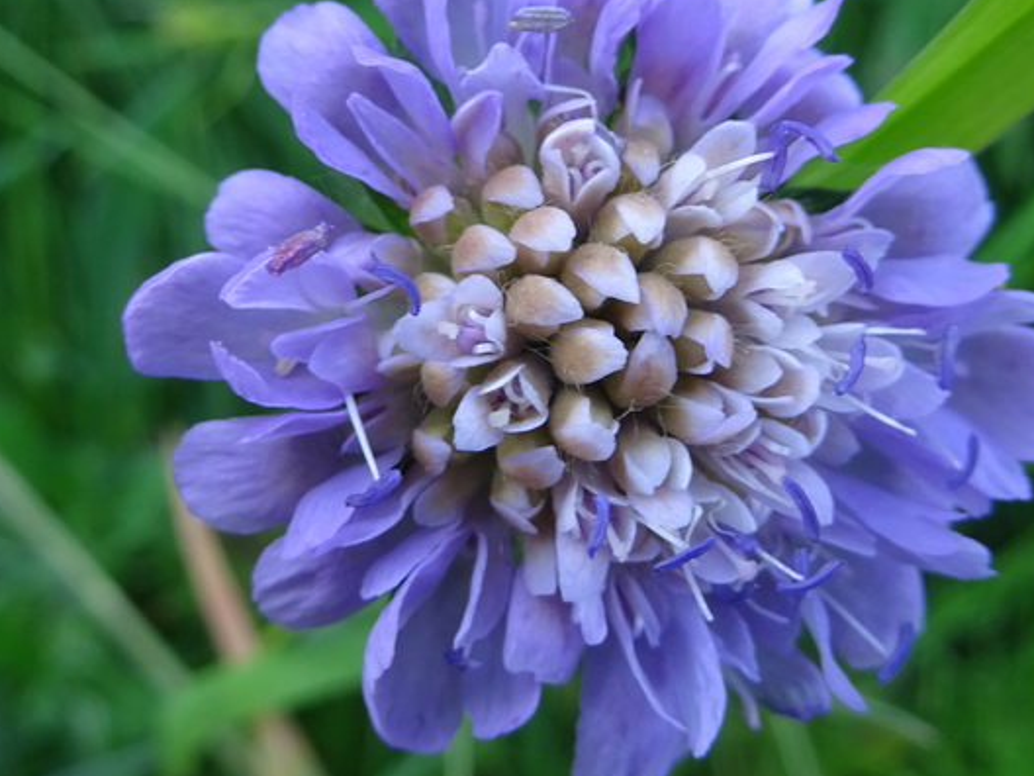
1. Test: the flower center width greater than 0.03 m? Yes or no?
No.
